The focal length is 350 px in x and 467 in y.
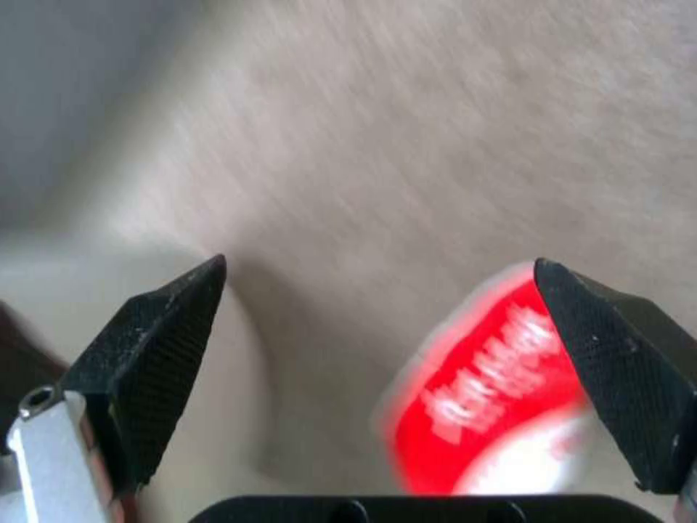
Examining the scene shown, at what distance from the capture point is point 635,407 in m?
0.08

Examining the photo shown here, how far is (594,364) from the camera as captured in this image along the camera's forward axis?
9.3 centimetres

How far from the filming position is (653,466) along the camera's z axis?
0.253 feet

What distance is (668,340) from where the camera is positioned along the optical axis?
0.256 ft

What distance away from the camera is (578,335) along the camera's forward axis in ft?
0.32

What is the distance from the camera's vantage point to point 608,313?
0.09 meters

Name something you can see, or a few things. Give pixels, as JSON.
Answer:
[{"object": "red packet", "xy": [494, 391]}]
